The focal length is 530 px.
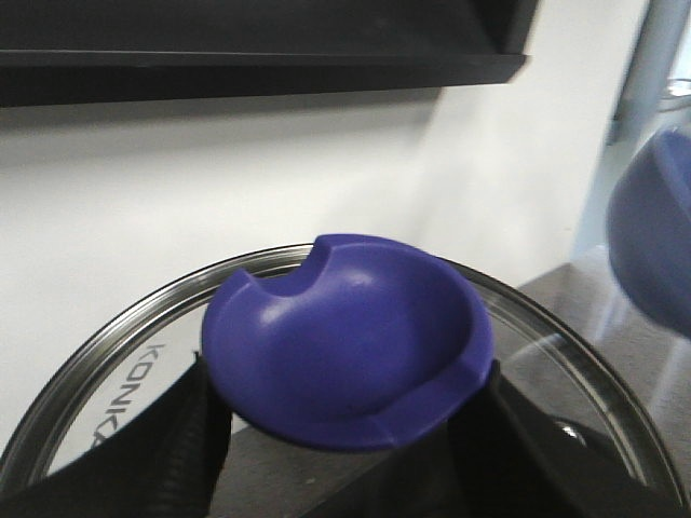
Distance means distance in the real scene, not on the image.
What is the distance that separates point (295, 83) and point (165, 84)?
0.248ft

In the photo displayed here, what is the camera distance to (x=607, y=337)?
65.4 cm

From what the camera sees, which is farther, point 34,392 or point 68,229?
point 34,392

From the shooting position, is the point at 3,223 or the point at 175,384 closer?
the point at 175,384

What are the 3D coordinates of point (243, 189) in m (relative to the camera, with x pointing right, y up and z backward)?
(-0.073, 0.034, -0.378)

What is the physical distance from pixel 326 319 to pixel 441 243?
472mm

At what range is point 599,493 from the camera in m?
0.066

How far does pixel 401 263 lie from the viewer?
0.404ft

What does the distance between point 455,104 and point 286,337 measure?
43.4 centimetres

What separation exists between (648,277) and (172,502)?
299mm

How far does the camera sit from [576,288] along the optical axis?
759mm

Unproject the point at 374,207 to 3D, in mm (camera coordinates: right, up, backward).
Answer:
(25, 27, -481)

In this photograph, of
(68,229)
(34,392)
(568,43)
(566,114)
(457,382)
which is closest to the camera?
(457,382)

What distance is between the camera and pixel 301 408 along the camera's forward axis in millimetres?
98

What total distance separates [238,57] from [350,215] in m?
0.219

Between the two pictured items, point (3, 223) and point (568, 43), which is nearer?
point (3, 223)

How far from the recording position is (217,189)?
1.193ft

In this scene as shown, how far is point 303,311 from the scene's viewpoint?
11.6cm

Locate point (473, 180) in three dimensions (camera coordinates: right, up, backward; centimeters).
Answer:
(13.7, 6.1, -57.4)

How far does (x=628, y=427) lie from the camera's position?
153 millimetres

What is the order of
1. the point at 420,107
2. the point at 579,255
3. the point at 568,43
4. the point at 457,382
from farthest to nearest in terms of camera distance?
the point at 579,255
the point at 568,43
the point at 420,107
the point at 457,382

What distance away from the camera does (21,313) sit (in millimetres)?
306

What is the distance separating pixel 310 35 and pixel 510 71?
19.6 centimetres
